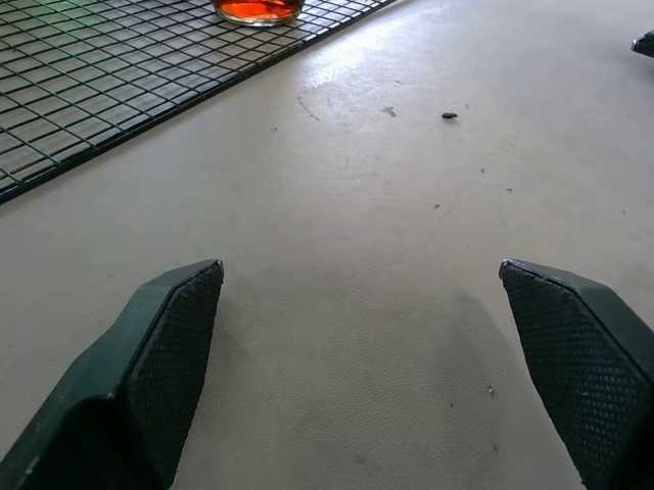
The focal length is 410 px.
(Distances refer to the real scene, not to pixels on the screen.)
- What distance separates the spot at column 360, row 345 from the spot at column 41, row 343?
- 0.073 meters
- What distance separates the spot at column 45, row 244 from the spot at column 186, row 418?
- 0.066 meters
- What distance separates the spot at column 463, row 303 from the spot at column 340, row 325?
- 0.035 meters
